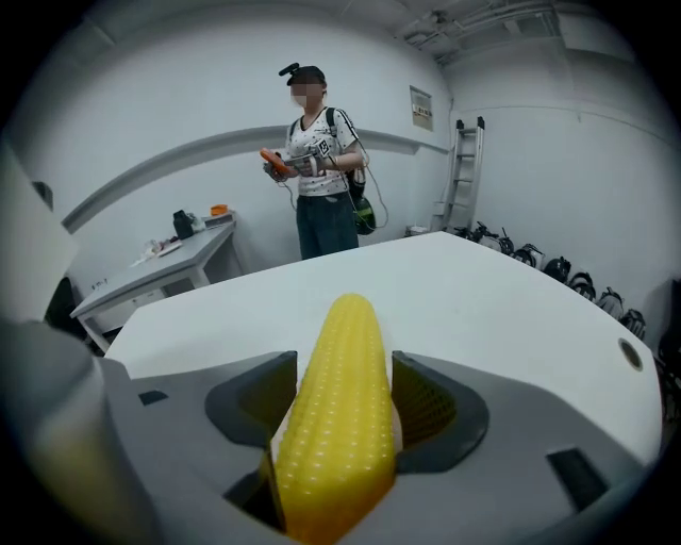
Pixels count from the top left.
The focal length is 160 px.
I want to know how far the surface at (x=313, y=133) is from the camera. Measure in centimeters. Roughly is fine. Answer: That's 64 centimeters.
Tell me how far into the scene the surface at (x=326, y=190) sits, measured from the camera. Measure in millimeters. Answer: The depth is 808 millimeters.
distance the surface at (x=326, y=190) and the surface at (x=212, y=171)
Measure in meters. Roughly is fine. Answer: Straight line: 1.09 meters.
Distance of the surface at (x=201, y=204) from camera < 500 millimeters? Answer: no
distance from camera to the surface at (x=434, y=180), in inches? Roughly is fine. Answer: It's 77 inches away.
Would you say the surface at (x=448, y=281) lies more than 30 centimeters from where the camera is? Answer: no
